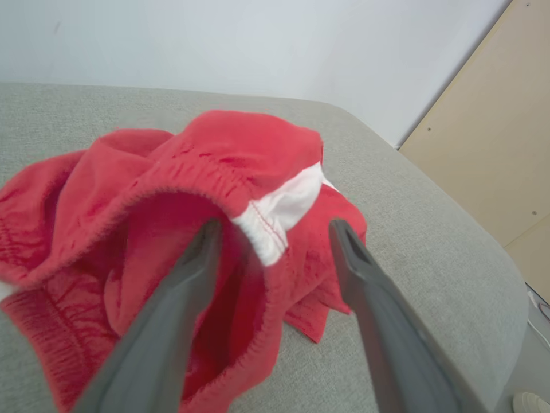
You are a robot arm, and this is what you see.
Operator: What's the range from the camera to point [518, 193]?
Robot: 41.9 inches
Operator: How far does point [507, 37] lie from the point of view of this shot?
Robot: 40.2 inches
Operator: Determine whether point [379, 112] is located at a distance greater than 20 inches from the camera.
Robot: yes
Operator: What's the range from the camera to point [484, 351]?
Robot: 10.6 inches
